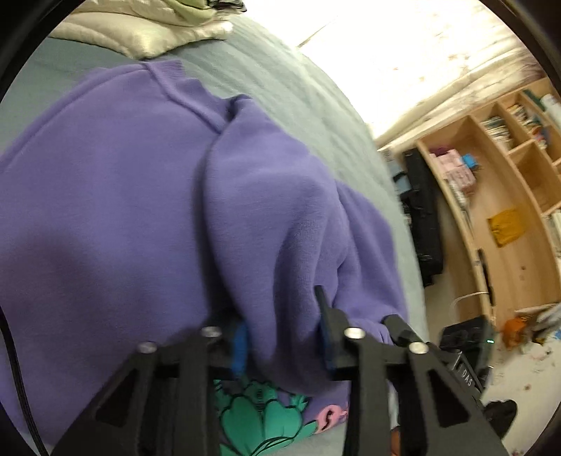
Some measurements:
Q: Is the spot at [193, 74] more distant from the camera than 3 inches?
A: Yes.
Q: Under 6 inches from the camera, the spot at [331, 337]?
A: Yes.
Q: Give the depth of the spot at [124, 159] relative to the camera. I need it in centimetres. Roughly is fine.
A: 9 centimetres.
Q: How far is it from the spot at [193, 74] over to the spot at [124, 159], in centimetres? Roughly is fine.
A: 18 centimetres.
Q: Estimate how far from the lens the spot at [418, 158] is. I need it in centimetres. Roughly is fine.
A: 96 centimetres.
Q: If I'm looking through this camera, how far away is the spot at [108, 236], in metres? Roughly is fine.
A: 0.08 metres.
